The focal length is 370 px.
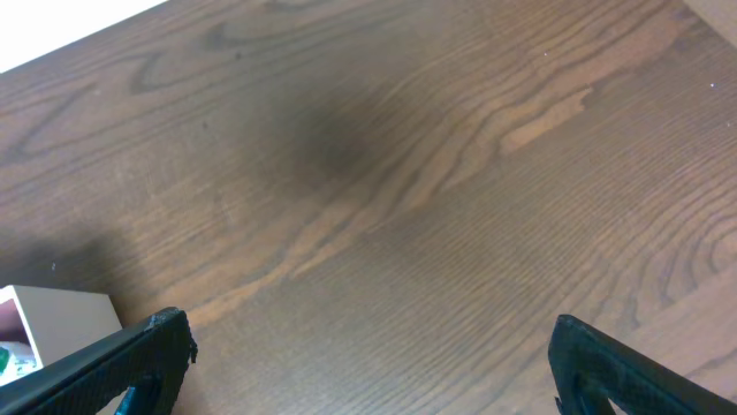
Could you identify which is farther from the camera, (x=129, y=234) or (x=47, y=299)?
(x=129, y=234)

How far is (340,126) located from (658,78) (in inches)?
12.90

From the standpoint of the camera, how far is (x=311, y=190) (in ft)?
1.140

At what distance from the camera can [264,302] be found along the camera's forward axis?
317 millimetres

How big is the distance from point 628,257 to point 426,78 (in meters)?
0.249

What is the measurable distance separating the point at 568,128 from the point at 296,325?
1.030 feet

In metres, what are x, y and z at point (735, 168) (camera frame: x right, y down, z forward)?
(0.345, -0.035, 0.346)

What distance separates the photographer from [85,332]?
0.265m

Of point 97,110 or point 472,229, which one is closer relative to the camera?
point 472,229

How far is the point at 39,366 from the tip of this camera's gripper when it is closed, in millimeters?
236

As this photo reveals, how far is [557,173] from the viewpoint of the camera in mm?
348

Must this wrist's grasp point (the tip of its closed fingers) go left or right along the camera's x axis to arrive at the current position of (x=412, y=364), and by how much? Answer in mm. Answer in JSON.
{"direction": "right", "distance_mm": 39}

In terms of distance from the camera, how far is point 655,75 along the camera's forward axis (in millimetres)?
379

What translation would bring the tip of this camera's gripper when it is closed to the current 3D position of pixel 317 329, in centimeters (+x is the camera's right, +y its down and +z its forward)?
(-4.0, 6.7, 21.5)

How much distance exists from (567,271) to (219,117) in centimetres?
35.5

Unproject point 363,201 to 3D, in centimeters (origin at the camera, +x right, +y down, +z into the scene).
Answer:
(-0.2, -0.4, 34.3)

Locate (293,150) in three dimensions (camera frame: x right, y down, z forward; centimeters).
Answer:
(-6.9, -5.3, 36.0)

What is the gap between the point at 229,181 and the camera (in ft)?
1.154

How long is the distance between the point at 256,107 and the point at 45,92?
0.224 m

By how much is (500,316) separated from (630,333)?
0.106 metres

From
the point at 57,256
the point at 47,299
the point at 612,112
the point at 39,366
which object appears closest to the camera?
the point at 39,366

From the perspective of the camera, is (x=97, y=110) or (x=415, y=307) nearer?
(x=415, y=307)

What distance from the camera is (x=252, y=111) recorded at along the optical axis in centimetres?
37.4

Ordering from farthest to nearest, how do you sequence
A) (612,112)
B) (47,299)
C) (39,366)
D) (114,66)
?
(114,66) > (612,112) > (47,299) > (39,366)

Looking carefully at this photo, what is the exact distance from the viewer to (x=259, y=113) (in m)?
0.374

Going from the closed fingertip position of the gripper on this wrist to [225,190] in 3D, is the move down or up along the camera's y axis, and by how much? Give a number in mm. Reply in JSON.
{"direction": "up", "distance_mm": 49}

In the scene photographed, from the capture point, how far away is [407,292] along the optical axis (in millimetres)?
318
